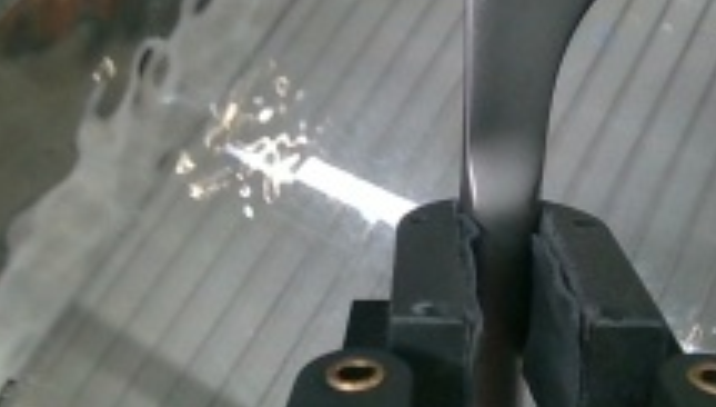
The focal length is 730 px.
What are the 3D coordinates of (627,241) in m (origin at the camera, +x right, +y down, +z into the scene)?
(0.068, 0.010, 0.177)

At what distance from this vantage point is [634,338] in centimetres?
7.0

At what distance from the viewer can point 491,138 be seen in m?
0.091

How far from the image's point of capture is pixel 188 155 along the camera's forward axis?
0.205 metres

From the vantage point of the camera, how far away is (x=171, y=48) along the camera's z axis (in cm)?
18.4

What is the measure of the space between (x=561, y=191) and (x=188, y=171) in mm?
101

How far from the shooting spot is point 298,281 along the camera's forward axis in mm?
188

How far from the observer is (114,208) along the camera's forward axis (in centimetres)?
19.3

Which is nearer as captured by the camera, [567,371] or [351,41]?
[567,371]

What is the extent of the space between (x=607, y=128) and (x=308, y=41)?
3.50 inches

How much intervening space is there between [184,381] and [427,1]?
125mm

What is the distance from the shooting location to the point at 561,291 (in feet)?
0.262

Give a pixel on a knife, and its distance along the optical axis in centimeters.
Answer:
(544, 21), 9.1 centimeters

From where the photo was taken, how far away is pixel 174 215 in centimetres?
19.9

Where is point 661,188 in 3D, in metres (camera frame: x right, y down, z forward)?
(0.078, -0.004, 0.181)

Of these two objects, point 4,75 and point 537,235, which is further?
point 4,75

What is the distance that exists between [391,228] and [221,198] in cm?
4.7
